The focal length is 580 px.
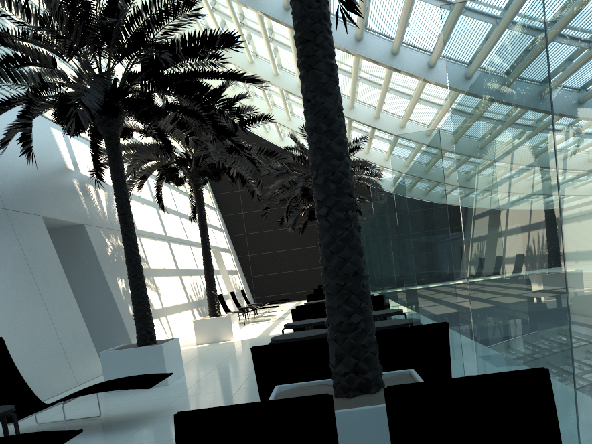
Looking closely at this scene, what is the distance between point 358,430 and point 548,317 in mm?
1173

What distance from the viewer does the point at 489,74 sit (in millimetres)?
3147

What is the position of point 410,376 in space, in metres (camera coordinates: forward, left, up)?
(3.91, -0.80, -1.05)

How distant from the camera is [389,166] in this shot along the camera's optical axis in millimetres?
27533

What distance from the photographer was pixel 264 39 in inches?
741

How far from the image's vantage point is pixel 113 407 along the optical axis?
24.7ft

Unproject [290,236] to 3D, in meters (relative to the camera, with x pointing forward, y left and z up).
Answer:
(34.18, 0.29, -0.83)

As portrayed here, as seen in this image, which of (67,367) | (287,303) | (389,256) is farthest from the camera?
(287,303)

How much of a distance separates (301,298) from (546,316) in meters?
31.1

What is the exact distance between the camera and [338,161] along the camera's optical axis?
144 inches

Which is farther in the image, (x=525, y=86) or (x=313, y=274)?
(x=313, y=274)

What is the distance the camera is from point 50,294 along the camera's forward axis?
10593 millimetres

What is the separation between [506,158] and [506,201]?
0.22 meters

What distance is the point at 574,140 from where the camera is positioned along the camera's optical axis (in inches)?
113

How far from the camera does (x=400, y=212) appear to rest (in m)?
5.94

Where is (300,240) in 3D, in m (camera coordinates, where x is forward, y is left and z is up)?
(34.14, -0.25, -1.09)

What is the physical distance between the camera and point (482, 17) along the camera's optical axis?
3171mm

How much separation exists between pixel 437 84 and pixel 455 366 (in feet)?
36.3

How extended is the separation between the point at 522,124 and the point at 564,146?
0.25m

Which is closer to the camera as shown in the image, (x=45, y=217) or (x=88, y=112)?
(x=88, y=112)

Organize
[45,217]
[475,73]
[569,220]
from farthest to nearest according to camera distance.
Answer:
[45,217]
[475,73]
[569,220]

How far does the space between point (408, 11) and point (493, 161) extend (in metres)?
10.9
